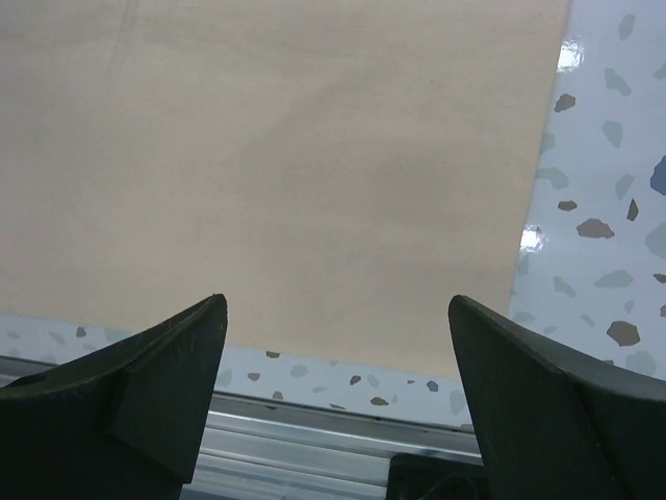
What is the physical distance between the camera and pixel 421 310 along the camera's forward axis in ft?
0.900

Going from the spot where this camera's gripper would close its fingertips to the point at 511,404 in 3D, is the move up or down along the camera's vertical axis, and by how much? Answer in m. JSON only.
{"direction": "down", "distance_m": 0.017}

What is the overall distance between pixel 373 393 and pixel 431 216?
14.0cm

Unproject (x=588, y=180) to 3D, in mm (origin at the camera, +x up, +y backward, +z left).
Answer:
(44, -234, -143)

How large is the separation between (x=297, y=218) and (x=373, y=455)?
0.647ft

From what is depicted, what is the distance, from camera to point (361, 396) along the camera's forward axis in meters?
0.306

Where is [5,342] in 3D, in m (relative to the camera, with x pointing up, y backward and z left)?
(-0.074, -0.347, 0.288)

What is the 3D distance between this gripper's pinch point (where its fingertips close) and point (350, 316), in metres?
0.137

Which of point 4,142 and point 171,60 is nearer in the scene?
point 171,60

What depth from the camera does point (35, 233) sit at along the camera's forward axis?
30.3 cm

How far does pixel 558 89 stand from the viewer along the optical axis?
221 millimetres

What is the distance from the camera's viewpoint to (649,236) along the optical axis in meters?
0.238

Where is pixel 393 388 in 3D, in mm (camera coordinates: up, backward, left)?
(-96, -299, -38)

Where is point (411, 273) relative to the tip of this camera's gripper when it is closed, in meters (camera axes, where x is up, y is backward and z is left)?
(0.007, -0.117, -0.047)

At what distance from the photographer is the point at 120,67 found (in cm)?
25.3

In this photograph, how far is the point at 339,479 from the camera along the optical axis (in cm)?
33.3

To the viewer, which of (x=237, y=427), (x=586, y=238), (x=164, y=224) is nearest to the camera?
(x=586, y=238)

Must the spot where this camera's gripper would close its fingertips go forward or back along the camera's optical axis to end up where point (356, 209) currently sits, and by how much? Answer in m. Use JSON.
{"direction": "forward", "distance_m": 0.109}

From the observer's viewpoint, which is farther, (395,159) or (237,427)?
(237,427)

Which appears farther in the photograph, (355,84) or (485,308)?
(355,84)

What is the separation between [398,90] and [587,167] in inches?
4.60

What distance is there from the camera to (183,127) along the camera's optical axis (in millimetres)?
259

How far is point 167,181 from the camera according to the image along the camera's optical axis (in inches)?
10.74

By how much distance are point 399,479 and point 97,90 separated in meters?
0.349

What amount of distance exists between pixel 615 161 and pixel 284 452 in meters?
0.312

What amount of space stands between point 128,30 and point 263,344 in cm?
22.1

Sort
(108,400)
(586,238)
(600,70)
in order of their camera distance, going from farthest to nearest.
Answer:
1. (586,238)
2. (600,70)
3. (108,400)
